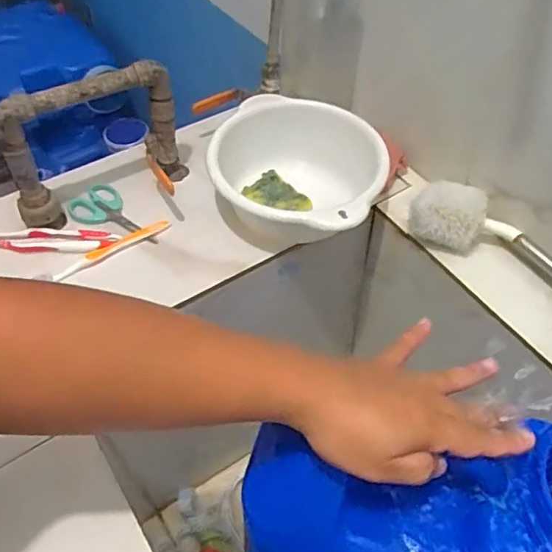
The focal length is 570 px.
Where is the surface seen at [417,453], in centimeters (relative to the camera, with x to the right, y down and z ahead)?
(9.4, 11.9, 39.0)

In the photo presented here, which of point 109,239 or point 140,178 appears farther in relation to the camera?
point 140,178

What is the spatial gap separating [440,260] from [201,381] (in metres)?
0.422

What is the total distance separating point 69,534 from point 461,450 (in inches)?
12.40

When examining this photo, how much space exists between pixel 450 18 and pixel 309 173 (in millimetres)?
244

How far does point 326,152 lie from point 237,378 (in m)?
0.469

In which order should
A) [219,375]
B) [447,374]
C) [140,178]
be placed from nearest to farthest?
[219,375] < [447,374] < [140,178]

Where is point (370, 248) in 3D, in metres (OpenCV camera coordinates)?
(0.126, -0.038, 0.761)

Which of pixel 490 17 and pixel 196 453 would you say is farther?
pixel 196 453

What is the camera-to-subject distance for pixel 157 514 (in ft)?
2.873

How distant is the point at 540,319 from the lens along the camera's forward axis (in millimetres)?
632

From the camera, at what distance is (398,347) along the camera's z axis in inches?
18.17

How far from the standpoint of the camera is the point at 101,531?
18.48 inches

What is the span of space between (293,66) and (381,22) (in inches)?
5.28

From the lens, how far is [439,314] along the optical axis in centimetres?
67.4

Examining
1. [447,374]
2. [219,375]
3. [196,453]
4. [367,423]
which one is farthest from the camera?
[196,453]

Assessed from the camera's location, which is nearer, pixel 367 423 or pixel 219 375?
pixel 219 375

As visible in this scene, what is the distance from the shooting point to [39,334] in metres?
0.296

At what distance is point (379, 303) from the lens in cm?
74.6

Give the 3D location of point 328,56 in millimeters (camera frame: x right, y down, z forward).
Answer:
(68, -286, 730)

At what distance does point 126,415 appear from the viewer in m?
0.340

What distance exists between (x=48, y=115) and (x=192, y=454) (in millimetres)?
989

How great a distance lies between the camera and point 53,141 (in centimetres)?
150.7
